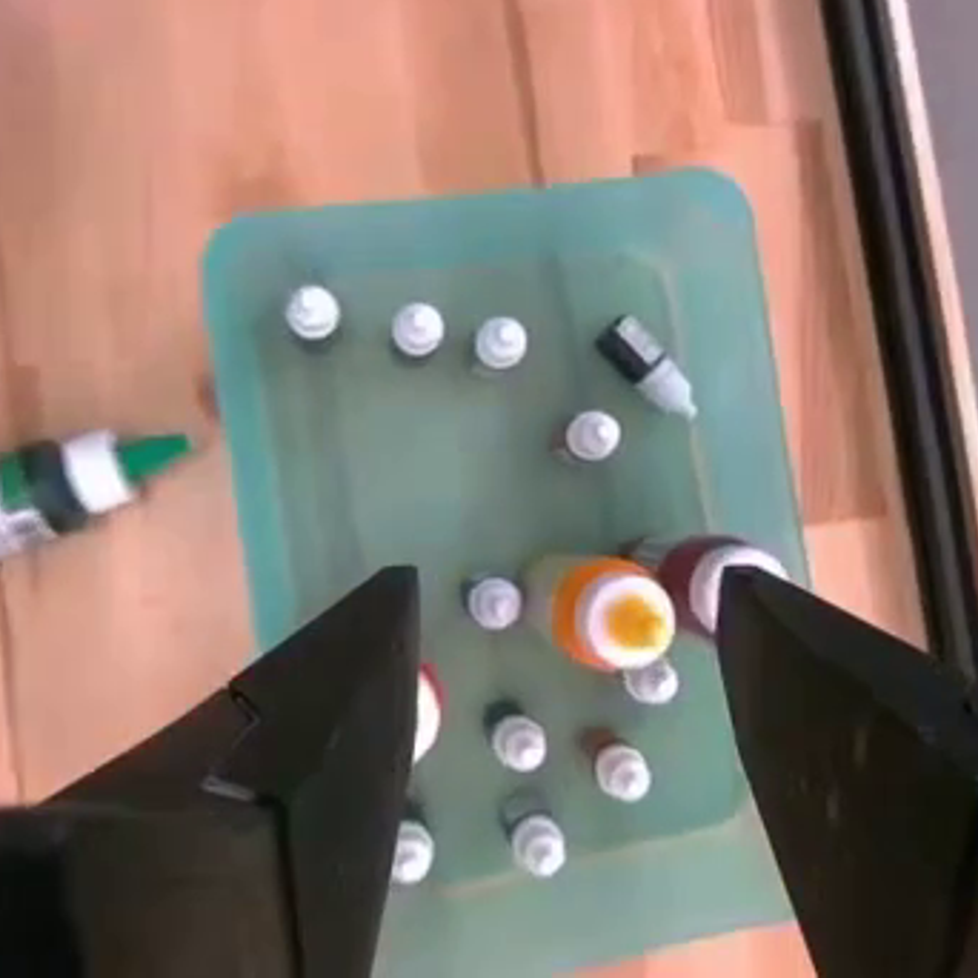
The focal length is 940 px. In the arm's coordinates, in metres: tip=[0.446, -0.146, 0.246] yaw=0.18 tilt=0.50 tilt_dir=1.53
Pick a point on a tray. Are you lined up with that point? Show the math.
Tray: pixel (453, 438)
Where the gripper would land: (455, 590)
Offset right in the picture ≈ -0.001 m
Offset up in the picture ≈ 0.058 m
Picture right, in the arm's axes = (cos(yaw), sin(yaw)) = (cos(0.18), sin(0.18)) = (0.984, 0.179)
Picture up, in the arm's axes = (-sin(yaw), cos(yaw)) = (-0.179, 0.984)
Move = offset right × picture right + offset up × picture up = -0.001 × (0.984, 0.179) + 0.058 × (-0.179, 0.984) = (-0.011, 0.057) m
Goal = tip + move = (0.446, -0.146) + (-0.011, 0.057) = (0.435, -0.089) m
Length of the move = √((-0.011)² + 0.057²) = 0.058 m
Lined up (within 0.02 m)? 0.058 ≥ 0.02, so no
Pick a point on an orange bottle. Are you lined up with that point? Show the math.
Orange bottle: pixel (607, 613)
Where the gripper would land: (455, 590)
Offset right in the picture ≈ 0.039 m
Offset up in the picture ≈ -0.006 m
Picture right, in the arm's axes = (cos(yaw), sin(yaw)) = (cos(0.18), sin(0.18)) = (0.984, 0.179)
Picture up, in the arm's axes = (-sin(yaw), cos(yaw)) = (-0.179, 0.984)
Move = offset right × picture right + offset up × picture up = 0.039 × (0.984, 0.179) + (-0.006) × (-0.179, 0.984) = (0.039, 0.001) m
Goal = tip + move = (0.446, -0.146) + (0.039, 0.001) = (0.485, -0.145) m
Length of the move = √(0.039² + 0.001²) = 0.039 m
Lined up (within 0.02 m)? 0.039 ≥ 0.02, so no
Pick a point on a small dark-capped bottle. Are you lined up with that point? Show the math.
Small dark-capped bottle: pixel (644, 364)
Where the gripper would land: (455, 590)
Offset right in the picture ≈ 0.071 m
Offset up in the picture ≈ 0.086 m
Picture right, in the arm's axes = (cos(yaw), sin(yaw)) = (cos(0.18), sin(0.18)) = (0.984, 0.179)
Picture up, in the arm's axes = (-sin(yaw), cos(yaw)) = (-0.179, 0.984)
Move = offset right × picture right + offset up × picture up = 0.071 × (0.984, 0.179) + 0.086 × (-0.179, 0.984) = (0.054, 0.097) m
Goal = tip + move = (0.446, -0.146) + (0.054, 0.097) = (0.500, -0.049) m
Length of the move = √(0.054² + 0.097²) = 0.111 m
Lined up (within 0.02 m)? 0.111 ≥ 0.02, so no
